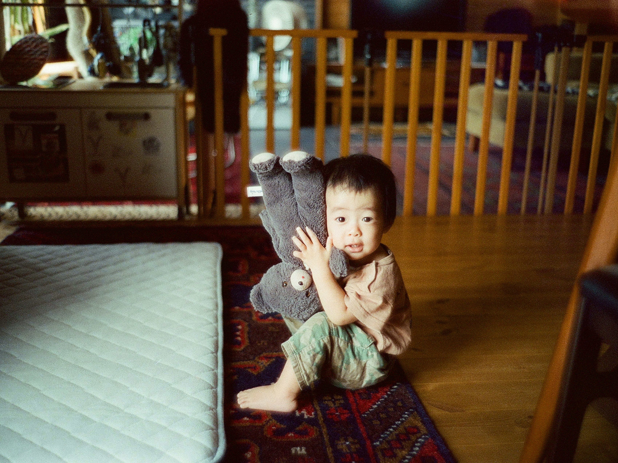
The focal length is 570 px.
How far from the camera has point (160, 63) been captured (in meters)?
2.48

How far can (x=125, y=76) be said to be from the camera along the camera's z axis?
2661 mm

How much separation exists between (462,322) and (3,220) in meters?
1.91

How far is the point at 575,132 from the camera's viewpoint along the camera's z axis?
8.37ft

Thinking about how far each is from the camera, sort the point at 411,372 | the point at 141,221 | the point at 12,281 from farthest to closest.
the point at 141,221 → the point at 12,281 → the point at 411,372

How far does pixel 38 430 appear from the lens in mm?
1022

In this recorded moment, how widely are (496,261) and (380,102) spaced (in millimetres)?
3813

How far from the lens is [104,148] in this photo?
2264 mm

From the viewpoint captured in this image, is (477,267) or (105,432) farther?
(477,267)

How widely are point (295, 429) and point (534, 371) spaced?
60 centimetres

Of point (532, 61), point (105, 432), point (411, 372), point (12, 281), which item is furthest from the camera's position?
point (532, 61)

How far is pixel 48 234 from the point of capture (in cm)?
222

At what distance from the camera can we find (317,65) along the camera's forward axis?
7.84 ft

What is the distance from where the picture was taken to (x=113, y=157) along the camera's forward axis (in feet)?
7.45

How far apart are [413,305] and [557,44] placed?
1.47 meters

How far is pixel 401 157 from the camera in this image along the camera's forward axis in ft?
12.9

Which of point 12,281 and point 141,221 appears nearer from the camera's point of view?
point 12,281

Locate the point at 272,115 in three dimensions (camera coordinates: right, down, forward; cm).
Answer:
(-15, -49, 241)

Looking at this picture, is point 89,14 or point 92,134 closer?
point 92,134

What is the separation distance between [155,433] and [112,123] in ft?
5.05

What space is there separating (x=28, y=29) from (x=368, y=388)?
240 cm

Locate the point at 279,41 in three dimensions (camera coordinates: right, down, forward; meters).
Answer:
(-0.28, -1.79, 5.38)

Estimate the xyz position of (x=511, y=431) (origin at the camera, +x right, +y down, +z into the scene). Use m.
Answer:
(0.40, 0.39, 1.11)
